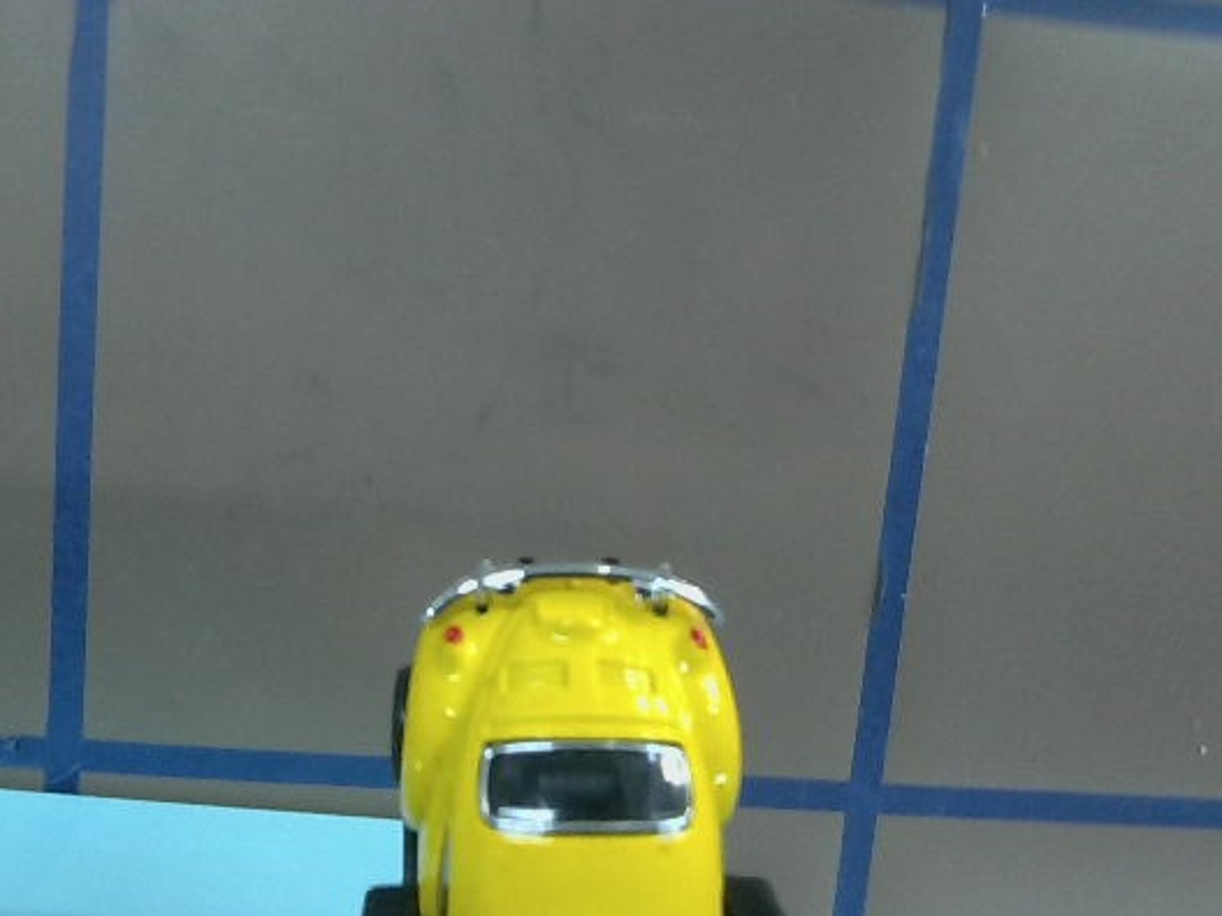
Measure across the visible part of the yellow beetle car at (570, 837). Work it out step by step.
Real span: about 4.2 cm
Edge pixels: (416, 837), (719, 837)
Span in the image = 719 - 416 = 303 px
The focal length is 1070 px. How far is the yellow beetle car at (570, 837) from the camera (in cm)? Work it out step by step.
Distance from the camera = focal length * real span / span in the image = 1070 * 4.2 / 303 = 14.8 cm
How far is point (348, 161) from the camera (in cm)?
29.8
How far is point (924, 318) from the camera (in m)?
0.311
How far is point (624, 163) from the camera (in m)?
0.302
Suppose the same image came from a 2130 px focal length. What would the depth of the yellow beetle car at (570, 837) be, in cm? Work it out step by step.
Distance from the camera = focal length * real span / span in the image = 2130 * 4.2 / 303 = 29.5 cm
